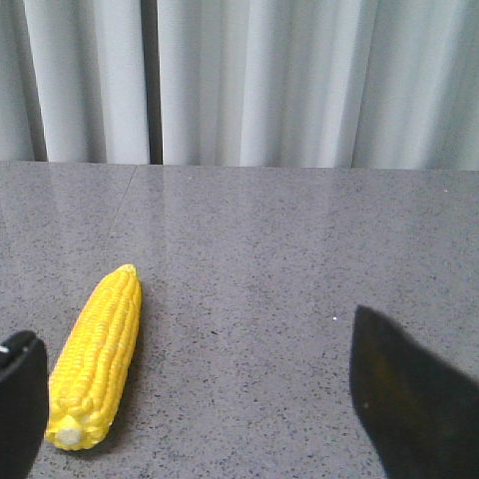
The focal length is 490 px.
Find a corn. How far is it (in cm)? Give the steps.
Position in the image: (88, 378)
Endpoints: (64, 346), (128, 366)
Span in the image = √((128 − 64)² + (366 − 346)²) = 67 px
Real span ≈ 4.5 cm
Distance from the camera = focal length × real span ÷ span in the image = 490 × 4.5 ÷ 67 = 32.9 cm
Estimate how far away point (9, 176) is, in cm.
69.3
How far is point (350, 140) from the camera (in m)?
0.708
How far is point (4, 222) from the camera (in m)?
0.579
